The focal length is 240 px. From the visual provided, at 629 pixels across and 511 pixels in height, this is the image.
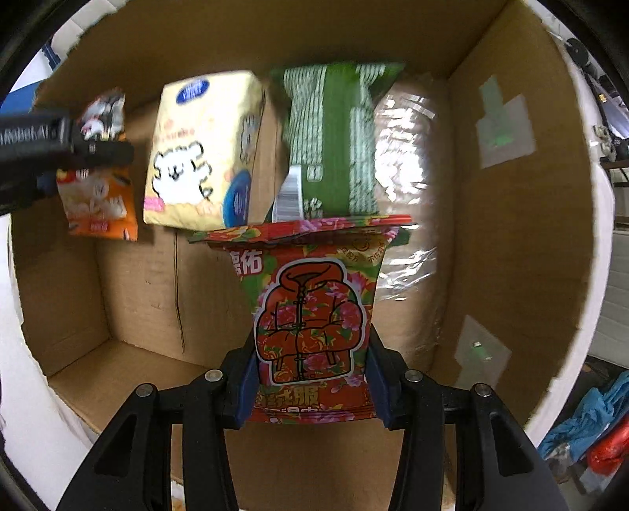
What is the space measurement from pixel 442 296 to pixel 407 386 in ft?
0.35

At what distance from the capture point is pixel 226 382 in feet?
0.24

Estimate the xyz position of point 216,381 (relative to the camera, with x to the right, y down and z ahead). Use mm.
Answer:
(-32, 39, 70)

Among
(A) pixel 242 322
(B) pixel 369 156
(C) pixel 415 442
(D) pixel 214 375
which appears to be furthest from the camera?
(A) pixel 242 322

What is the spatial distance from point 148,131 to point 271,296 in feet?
0.62

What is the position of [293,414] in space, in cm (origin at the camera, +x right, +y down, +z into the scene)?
(-0.9, 6.7, 9.4)

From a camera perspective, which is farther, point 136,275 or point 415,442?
point 136,275

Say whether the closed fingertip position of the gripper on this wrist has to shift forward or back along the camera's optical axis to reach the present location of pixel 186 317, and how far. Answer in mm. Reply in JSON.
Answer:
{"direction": "forward", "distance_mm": 47}

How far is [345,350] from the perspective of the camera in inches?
3.65

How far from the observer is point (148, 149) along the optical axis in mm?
151

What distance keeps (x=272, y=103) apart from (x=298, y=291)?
0.410ft

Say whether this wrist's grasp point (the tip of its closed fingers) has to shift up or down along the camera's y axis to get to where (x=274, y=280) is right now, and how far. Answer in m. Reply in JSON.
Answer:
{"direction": "up", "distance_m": 0.031}

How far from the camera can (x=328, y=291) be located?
8.9 centimetres

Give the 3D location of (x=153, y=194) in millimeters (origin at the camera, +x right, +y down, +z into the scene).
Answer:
(-94, -42, 116)

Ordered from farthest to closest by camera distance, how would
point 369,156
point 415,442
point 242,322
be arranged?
point 242,322, point 369,156, point 415,442

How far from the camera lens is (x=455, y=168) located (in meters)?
0.13

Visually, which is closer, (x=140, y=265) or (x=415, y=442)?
(x=415, y=442)

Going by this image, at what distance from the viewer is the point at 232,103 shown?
0.348 feet

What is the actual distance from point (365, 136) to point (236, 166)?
2.69 inches

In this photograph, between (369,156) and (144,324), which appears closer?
(369,156)

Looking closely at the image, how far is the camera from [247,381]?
0.08m

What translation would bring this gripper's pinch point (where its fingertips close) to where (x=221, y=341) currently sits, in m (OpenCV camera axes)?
(-0.073, 0.024, 0.047)

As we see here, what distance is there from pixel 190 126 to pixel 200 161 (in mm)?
25

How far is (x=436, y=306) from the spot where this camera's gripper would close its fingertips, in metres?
0.09

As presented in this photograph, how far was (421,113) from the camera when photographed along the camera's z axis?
12.8 cm

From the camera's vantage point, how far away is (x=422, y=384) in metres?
0.07

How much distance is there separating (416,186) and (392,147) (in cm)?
3.0
